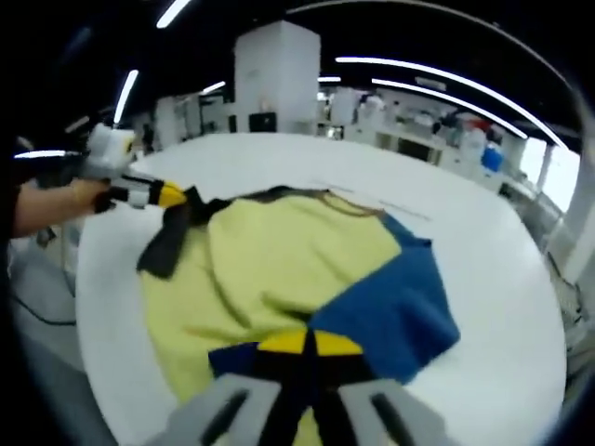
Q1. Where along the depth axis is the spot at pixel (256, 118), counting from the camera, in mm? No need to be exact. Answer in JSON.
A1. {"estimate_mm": 2261}

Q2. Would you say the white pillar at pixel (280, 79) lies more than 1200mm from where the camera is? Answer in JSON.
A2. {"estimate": true}

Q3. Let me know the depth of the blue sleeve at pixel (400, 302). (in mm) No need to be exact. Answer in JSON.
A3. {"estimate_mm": 172}

